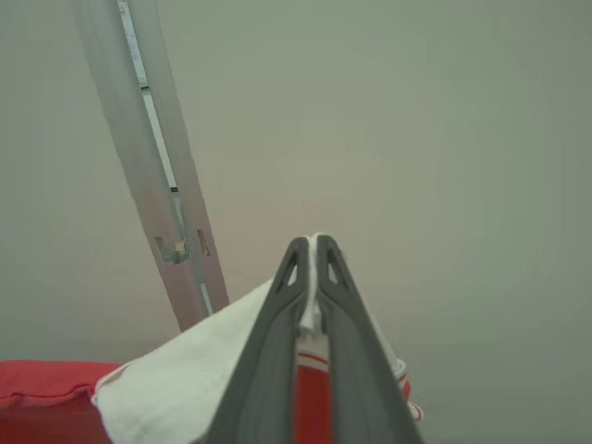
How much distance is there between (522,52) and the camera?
252mm

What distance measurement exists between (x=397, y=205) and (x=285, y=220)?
12.0 centimetres

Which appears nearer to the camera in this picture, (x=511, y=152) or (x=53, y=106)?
(x=511, y=152)

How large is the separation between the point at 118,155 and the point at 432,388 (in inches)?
18.85

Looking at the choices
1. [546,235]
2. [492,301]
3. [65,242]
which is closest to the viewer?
[546,235]

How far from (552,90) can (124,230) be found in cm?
46.1

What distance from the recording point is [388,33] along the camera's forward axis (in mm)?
263

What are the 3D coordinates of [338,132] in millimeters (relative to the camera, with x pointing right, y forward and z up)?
(42, 298, 87)

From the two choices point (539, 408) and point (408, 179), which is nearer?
point (408, 179)

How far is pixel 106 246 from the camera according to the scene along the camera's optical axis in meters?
0.374

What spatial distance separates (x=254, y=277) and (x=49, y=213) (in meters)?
0.262

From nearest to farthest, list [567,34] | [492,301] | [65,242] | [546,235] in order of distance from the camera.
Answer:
[567,34], [546,235], [492,301], [65,242]

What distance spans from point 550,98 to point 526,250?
0.149 m

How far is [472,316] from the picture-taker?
1.141ft

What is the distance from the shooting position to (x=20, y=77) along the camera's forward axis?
316mm

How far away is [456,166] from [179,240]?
0.313 metres

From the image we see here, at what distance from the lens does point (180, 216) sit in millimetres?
354

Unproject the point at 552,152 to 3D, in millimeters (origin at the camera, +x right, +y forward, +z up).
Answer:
(241, 275, 66)

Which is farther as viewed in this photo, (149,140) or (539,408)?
(539,408)

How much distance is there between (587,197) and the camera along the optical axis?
11.18 inches

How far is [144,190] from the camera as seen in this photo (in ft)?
1.125

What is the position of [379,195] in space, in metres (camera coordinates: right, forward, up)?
(0.086, 0.313, 0.027)

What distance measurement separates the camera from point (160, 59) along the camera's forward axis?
297 millimetres
